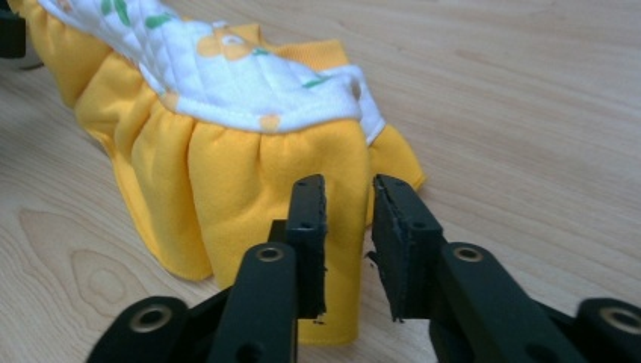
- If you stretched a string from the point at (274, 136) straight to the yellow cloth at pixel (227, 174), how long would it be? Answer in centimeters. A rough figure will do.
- 2 centimeters.
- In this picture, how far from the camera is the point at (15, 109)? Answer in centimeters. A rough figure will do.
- 25 centimeters.
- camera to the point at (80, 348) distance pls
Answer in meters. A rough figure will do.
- 0.14 meters.
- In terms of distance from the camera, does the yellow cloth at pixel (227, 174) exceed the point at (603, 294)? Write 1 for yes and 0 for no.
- 0
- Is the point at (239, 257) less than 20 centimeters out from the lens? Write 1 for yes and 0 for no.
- 1
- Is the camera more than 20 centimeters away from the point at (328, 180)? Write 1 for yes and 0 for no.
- 0
